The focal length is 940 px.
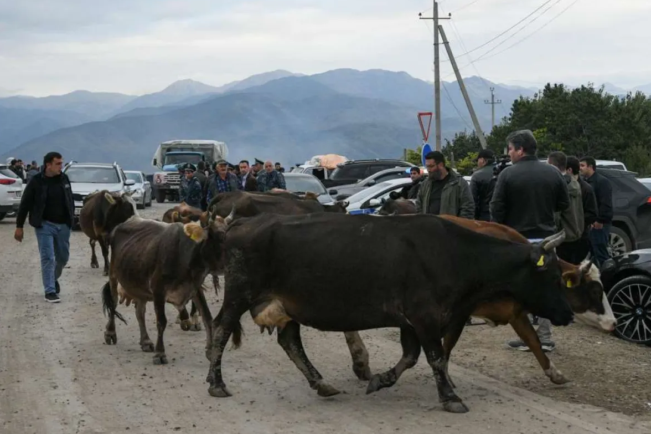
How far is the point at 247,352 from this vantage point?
1012 cm

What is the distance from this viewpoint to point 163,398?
8.13 meters

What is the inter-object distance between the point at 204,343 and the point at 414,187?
7.21m

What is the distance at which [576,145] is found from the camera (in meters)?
51.7

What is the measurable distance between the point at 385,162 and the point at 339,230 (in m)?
25.6

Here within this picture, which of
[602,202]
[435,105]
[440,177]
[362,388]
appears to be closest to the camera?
[362,388]

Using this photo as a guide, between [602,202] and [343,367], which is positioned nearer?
[343,367]

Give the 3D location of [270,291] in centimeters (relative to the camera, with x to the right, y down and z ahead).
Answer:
(-47, 64, 810)

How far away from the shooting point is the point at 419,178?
17.9m

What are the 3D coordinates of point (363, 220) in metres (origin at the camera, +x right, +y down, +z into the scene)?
(0.33, 0.03, 8.05)

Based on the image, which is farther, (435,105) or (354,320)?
(435,105)

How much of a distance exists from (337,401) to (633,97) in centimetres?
5566

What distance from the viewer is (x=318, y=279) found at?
7878mm

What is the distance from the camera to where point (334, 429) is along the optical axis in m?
7.10

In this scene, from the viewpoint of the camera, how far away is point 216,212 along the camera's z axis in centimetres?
1243

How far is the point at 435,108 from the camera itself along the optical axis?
4078 cm

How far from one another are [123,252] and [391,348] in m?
3.16

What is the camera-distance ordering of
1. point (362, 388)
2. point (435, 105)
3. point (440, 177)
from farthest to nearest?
1. point (435, 105)
2. point (440, 177)
3. point (362, 388)

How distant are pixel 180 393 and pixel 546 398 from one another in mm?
3172

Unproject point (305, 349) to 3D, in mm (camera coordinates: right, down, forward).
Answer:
(-214, 1444, 10286)

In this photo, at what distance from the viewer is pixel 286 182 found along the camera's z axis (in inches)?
975

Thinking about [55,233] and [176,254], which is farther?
[55,233]

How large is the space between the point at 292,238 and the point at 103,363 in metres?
2.86
